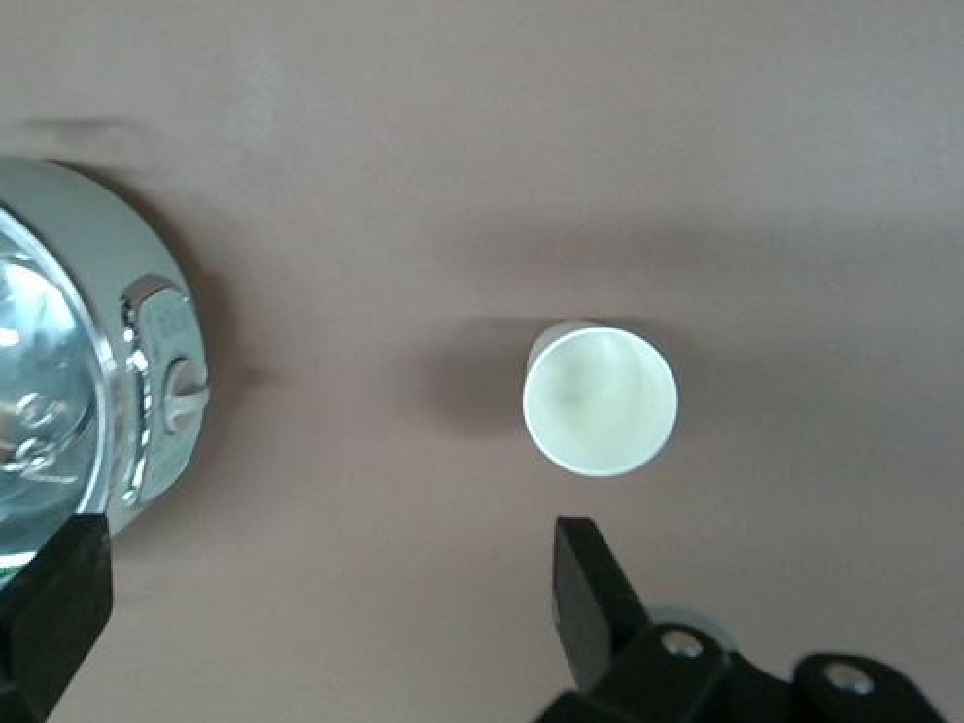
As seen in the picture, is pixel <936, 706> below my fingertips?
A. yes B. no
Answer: A
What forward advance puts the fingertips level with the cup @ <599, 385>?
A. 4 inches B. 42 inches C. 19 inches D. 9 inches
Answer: D
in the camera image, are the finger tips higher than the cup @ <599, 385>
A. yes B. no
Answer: B
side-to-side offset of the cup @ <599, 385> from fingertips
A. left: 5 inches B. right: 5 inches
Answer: B
